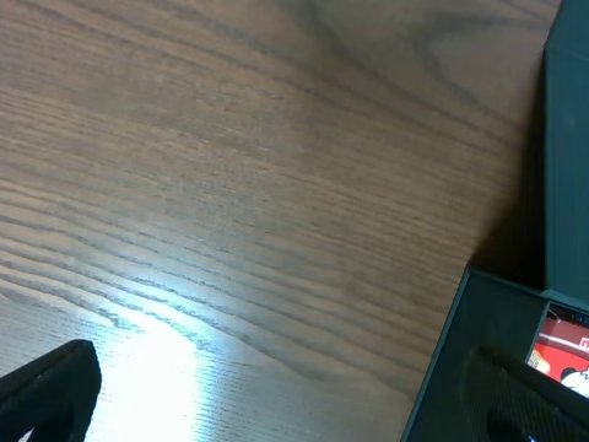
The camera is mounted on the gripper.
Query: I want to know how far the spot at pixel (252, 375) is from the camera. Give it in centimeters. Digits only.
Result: 28.7
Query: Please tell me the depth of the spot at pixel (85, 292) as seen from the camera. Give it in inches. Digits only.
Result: 10.8
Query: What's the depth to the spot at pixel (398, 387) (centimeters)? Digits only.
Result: 29.7
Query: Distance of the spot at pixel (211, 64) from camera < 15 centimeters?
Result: No
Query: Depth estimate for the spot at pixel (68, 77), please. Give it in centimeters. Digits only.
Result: 26.1
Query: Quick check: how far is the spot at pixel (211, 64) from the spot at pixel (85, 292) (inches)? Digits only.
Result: 7.1
